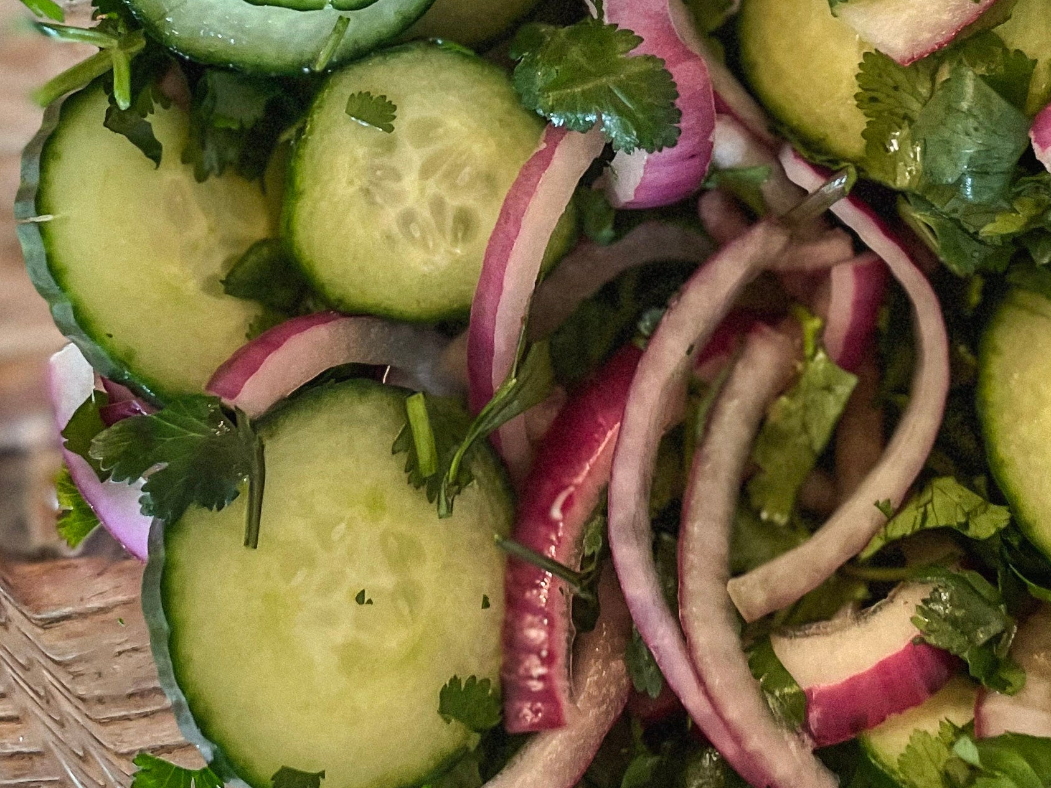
I want to know how far the red onion slice seen at (642,455) is from the camera. (in metres)
0.258 meters
